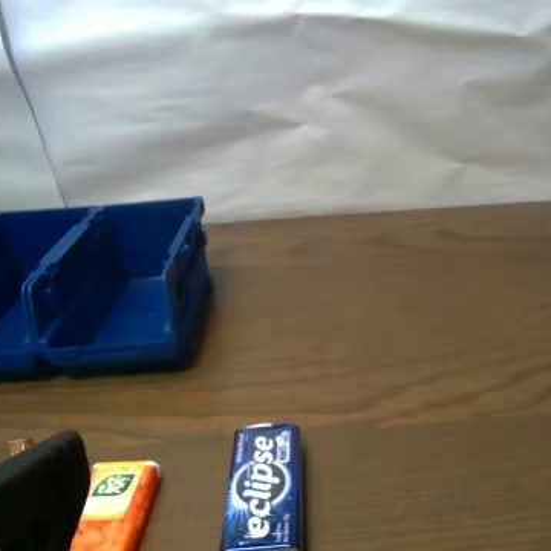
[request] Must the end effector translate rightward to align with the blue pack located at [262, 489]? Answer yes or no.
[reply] no
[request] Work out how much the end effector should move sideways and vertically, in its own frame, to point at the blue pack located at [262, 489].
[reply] It's 3.7 cm to the left and 14.6 cm down in the gripper's frame.
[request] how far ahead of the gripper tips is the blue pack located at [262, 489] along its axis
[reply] About 10.4 cm, forward only.
